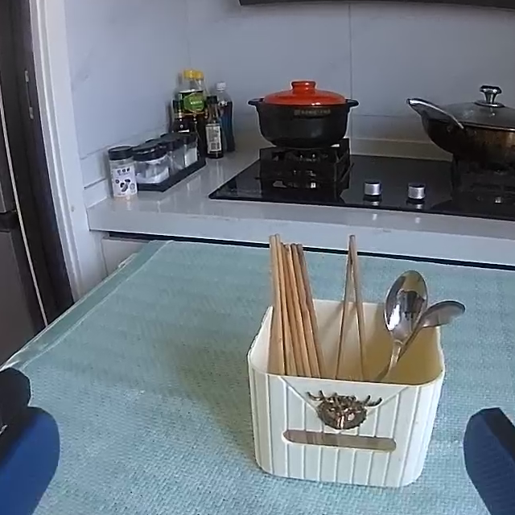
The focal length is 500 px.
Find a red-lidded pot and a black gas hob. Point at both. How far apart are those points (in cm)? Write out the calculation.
Red-lidded pot: at (300, 118), depth ≈ 103.8 cm
Black gas hob: at (331, 176), depth ≈ 106.3 cm
Offset in the image plane ≈ 14.1 cm
Depth offset = 106.3 − 103.8 = 2.5 cm
Straight-line distance = √(offset in the image plane² + depth offset²) = √(14.1² + 2.5²) = 14.3 cm
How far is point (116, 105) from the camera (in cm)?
107.1
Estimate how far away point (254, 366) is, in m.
0.40
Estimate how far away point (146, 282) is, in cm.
81.3
